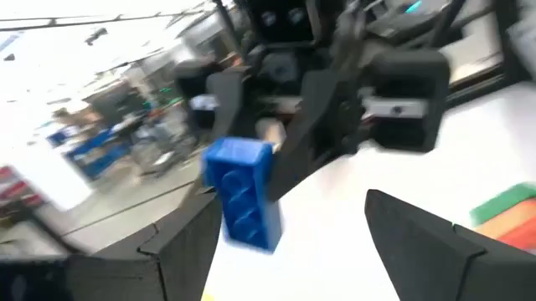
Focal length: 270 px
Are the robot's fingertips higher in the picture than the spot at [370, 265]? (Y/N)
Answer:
Y.
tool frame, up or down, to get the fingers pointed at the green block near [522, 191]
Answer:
For pointing at the green block near [522, 191], the required vertical shift in the gripper's own frame is down.
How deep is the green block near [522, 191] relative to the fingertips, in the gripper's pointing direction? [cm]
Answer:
Still 15.0 centimeters.
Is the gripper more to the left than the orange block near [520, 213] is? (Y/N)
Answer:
Y
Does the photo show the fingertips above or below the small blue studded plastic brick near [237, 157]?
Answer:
The fingertips appear below the small blue studded plastic brick near [237, 157] in the photo.
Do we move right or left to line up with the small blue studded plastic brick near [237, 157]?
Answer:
Left, I think.
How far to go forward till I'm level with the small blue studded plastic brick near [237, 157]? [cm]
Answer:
2.6 centimeters along the approach axis.
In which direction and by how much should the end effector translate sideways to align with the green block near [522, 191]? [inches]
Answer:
My estimate is 9.8 inches to the right.
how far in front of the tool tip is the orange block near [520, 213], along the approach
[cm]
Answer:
The orange block near [520, 213] is 13.0 centimeters ahead.
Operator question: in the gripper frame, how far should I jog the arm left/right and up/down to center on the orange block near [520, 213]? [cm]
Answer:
It's 23.2 centimeters to the right and 8.9 centimeters down.
